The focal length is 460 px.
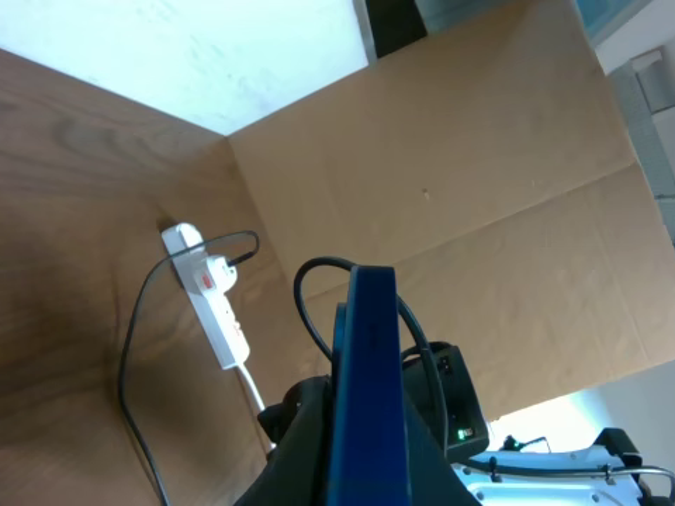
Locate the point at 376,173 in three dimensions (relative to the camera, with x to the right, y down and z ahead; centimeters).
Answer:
(8.4, -16.9, 97.5)

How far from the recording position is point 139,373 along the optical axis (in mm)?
481

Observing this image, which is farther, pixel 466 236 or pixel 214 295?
pixel 466 236

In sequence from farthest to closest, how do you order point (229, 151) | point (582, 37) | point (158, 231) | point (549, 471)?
point (229, 151)
point (582, 37)
point (158, 231)
point (549, 471)

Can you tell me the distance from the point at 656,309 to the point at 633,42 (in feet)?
7.681

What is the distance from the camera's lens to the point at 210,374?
60.2cm

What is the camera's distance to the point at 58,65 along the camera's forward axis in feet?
1.801

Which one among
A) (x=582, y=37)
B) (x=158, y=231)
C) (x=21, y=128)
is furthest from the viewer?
(x=582, y=37)

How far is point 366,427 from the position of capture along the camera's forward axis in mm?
65

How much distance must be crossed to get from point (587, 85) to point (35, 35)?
89.0cm

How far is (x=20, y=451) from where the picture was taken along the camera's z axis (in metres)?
0.333

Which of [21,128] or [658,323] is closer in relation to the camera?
[21,128]

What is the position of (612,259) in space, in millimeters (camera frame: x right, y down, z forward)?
(556, 13, 890)

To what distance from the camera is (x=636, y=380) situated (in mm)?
3051

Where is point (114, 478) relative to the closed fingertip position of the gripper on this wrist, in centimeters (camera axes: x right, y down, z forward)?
(-19.4, 15.9, 30.1)

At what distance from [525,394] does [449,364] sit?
2.638 ft

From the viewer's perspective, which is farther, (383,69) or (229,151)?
(229,151)

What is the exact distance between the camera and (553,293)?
0.923m

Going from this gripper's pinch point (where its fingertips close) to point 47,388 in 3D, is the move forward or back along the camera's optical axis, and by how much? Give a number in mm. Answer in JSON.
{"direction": "forward", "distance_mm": 279}

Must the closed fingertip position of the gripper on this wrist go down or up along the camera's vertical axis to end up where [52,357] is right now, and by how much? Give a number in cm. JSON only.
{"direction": "down", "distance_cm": 5.3}

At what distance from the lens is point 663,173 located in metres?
2.746

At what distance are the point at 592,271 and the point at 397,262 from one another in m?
0.400

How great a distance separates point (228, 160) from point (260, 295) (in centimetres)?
32.2

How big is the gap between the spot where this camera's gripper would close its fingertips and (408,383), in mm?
171

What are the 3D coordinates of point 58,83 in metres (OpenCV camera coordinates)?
(-0.326, -0.199, 0.549)

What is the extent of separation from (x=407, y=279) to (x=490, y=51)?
1.620ft

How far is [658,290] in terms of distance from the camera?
87.6 cm
